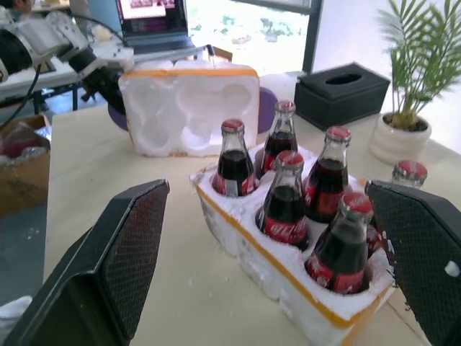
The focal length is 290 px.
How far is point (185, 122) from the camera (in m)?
0.536
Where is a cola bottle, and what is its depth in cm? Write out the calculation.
Position in the image: (234, 180)
Opposite edges: (234, 119), (234, 197)
Size in the image = 197 − 119 = 78 px
Real size ≈ 9.4 cm
Distance from the camera = focal length × real size / size in the image = 290 × 9.4 / 78 = 34.9 cm
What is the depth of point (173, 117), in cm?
52.7
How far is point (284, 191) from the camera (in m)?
0.281
